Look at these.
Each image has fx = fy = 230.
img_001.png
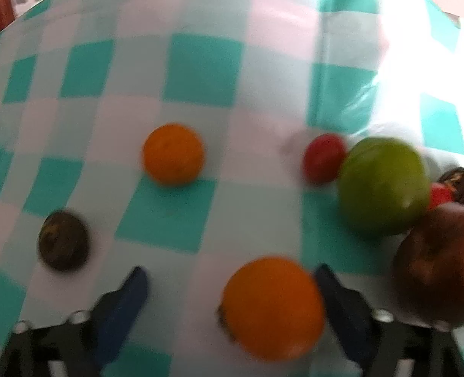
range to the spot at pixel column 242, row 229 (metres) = 0.13
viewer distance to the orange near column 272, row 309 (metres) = 0.07
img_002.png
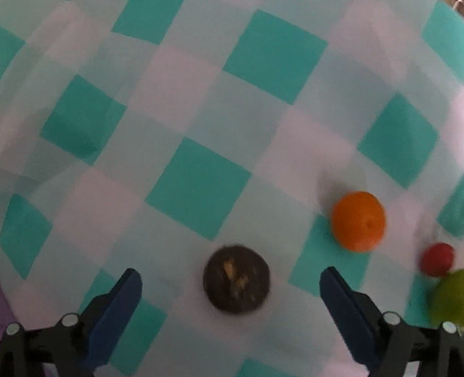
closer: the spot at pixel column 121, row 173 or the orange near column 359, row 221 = orange near column 359, row 221
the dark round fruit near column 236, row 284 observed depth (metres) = 0.11
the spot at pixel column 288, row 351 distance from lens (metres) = 0.12
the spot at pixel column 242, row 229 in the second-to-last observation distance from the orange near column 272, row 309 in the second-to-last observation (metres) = 0.06
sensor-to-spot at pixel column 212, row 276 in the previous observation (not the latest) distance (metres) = 0.11
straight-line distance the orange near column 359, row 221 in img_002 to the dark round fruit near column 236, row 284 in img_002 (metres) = 0.08
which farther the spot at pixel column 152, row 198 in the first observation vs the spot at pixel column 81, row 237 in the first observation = spot at pixel column 152, row 198 in the first observation
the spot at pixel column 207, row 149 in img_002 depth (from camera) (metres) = 0.16
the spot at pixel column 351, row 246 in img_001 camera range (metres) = 0.12
